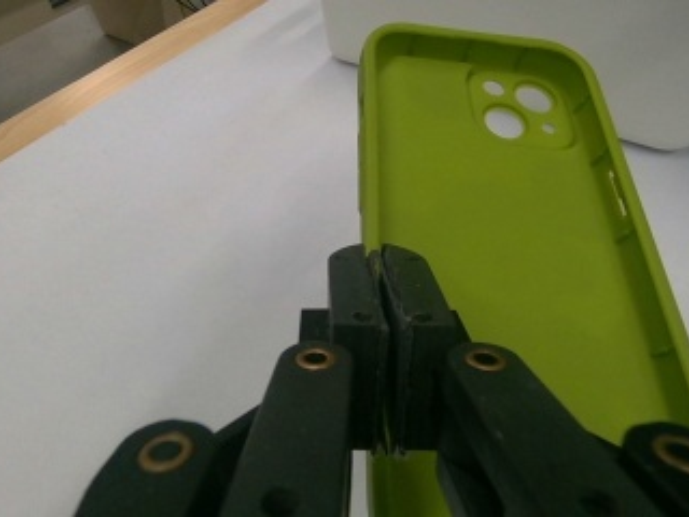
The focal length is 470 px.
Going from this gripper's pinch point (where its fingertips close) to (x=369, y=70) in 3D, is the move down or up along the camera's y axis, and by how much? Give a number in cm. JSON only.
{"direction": "up", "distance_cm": 6.0}

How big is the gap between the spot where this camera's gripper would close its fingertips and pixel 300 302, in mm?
127

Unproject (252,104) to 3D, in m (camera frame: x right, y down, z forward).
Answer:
(-0.070, -0.117, 0.353)

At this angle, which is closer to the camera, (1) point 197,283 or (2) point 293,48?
(1) point 197,283

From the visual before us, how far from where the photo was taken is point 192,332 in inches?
9.06

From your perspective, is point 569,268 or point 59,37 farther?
point 59,37

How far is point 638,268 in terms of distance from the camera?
0.349 ft

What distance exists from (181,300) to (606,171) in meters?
0.20

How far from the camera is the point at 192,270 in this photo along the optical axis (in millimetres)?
255

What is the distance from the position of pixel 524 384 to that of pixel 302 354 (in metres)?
0.03

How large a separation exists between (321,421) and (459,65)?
135mm

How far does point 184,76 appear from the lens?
0.39 metres

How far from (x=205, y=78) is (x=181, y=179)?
0.13 m

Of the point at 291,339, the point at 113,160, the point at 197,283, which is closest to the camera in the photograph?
the point at 291,339

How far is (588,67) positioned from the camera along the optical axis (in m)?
0.15

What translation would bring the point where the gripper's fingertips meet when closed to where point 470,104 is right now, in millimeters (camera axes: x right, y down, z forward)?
(34, -55, 32)

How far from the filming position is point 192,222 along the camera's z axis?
27.8cm

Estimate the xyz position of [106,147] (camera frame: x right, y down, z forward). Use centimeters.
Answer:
(-17.5, -8.1, 33.5)

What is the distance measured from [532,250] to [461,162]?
3.2 centimetres

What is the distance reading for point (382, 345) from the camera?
0.07 m

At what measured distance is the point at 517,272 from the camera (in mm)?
108

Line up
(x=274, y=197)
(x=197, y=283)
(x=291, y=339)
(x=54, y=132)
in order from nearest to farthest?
(x=291, y=339), (x=197, y=283), (x=274, y=197), (x=54, y=132)

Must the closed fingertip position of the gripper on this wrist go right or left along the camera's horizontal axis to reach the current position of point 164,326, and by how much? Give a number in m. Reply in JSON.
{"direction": "left", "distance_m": 0.096}

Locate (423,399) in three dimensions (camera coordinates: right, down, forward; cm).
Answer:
(1.3, 2.3, 7.6)

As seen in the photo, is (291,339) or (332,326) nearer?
(332,326)

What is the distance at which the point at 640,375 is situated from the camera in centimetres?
9.9

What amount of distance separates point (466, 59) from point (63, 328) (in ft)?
0.75
